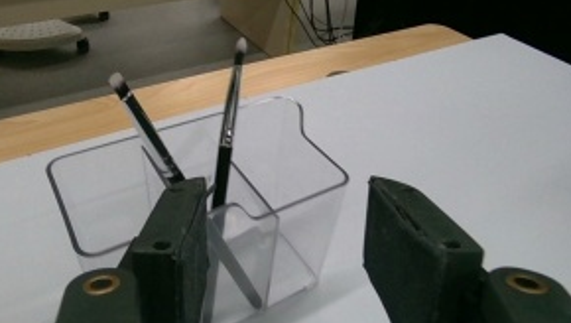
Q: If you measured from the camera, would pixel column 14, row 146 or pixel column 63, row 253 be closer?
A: Depth-wise, of pixel column 14, row 146 and pixel column 63, row 253, the nearer is pixel column 63, row 253.
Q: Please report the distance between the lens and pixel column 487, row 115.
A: From where the picture was taken, pixel column 487, row 115 is about 17.5 in away.
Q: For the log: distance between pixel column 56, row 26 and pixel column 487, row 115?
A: The direct distance between pixel column 56, row 26 and pixel column 487, row 115 works out to 66.4 in.
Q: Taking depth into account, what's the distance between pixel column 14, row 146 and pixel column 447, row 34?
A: The segment joining pixel column 14, row 146 and pixel column 447, row 34 has a length of 22.9 in.
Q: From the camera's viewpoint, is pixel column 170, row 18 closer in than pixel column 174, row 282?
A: no
